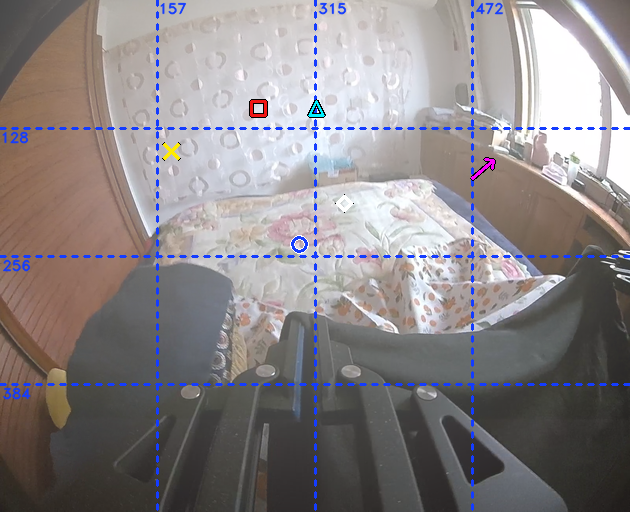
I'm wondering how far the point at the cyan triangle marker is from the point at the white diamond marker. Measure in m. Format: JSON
{"result_m": 0.96}
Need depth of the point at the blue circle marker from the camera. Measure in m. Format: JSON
{"result_m": 0.79}
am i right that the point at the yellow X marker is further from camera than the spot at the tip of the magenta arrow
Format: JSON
{"result": true}
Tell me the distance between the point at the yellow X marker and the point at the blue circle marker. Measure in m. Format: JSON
{"result_m": 1.34}
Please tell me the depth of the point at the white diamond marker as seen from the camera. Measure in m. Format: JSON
{"result_m": 1.00}
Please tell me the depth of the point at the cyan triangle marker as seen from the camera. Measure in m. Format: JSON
{"result_m": 1.46}
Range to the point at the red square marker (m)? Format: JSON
{"result_m": 1.37}
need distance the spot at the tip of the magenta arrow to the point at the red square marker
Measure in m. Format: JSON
{"result_m": 1.56}
